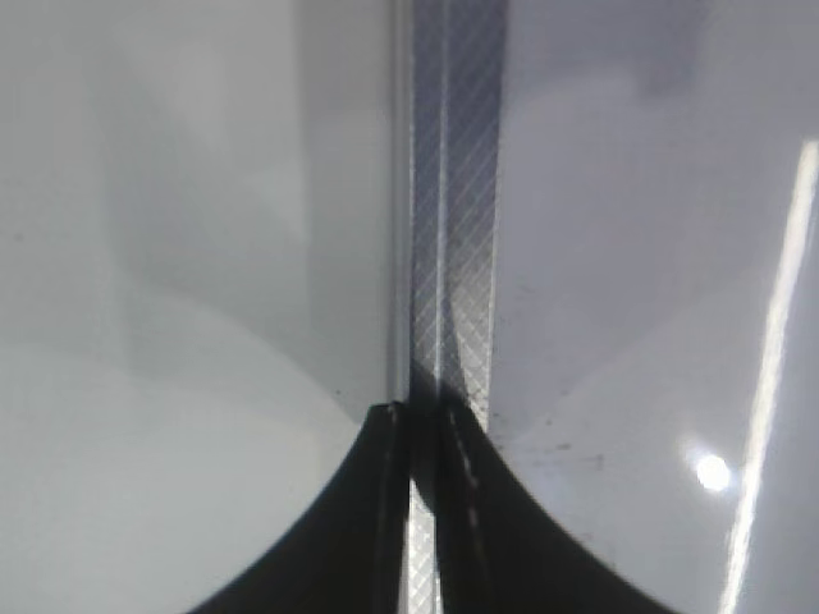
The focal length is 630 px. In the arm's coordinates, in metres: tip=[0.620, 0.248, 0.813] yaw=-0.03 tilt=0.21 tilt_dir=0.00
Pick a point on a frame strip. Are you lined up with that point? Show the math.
Frame strip: pixel (454, 192)
Where the gripper would land: (398, 402)
Gap right in the image ≈ 0.012 m
Gap up in the image ≈ 0.048 m
Image right, in the arm's axes = (cos(yaw), sin(yaw)) = (cos(-0.03), sin(-0.03)) = (1.000, -0.030)
Image up, in the arm's axes = (-sin(yaw), cos(yaw)) = (0.030, 1.000)
Move = gap right × image right + gap up × image up = 0.012 × (1.000, -0.030) + 0.048 × (0.030, 1.000) = (0.013, 0.048) m
New position = tip + move = (0.620, 0.248) + (0.013, 0.048) = (0.633, 0.296) m
Distance to move = √(0.013² + 0.048²) = 0.050 m
Lined up (within 0.02 m)? 0.050 ≥ 0.02, so no
